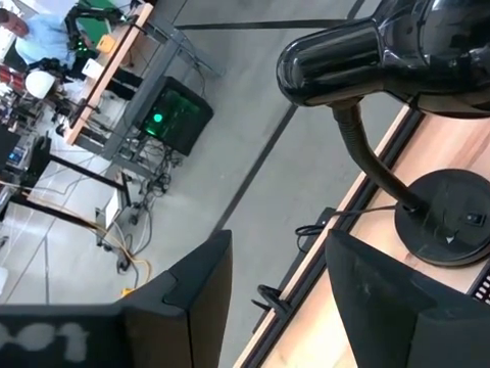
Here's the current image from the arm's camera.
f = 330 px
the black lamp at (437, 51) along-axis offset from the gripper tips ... 141 mm.
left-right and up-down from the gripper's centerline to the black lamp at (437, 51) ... 113 mm to the right; 66 mm up.
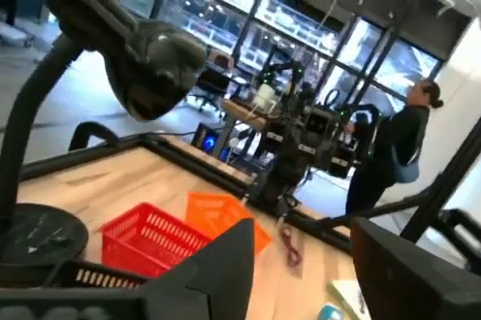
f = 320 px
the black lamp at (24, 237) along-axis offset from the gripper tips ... 218 mm.
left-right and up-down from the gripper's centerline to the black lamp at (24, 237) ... 305 mm to the left; 133 mm down.
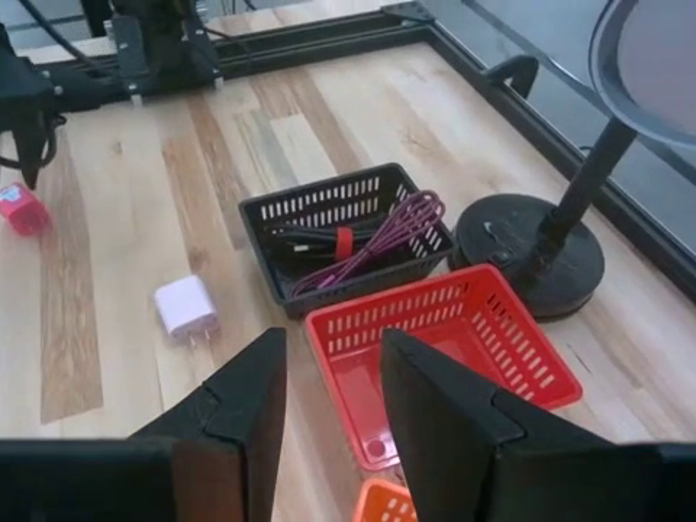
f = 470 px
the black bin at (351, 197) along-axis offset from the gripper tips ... 335 mm.
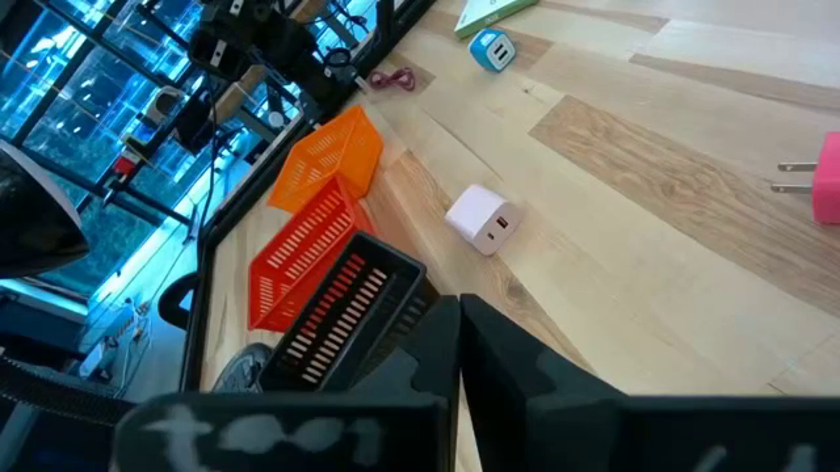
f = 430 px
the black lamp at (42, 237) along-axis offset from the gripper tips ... 200 mm.
